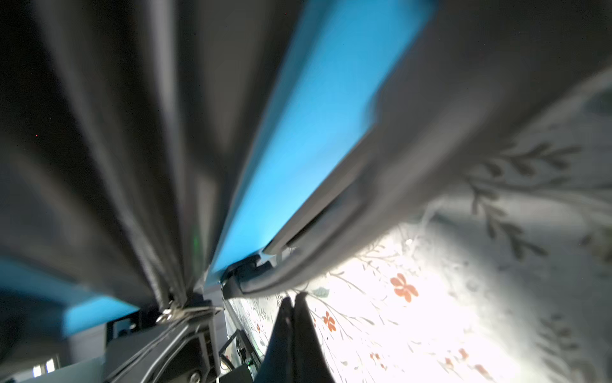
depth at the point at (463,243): 8.7 centimetres.
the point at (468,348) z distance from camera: 9.0 centimetres.
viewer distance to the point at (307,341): 6.9 centimetres.
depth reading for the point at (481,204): 8.0 centimetres.
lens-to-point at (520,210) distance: 7.1 centimetres.
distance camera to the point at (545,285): 6.9 centimetres.
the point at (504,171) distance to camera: 7.4 centimetres.
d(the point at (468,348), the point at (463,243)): 4.3 centimetres.
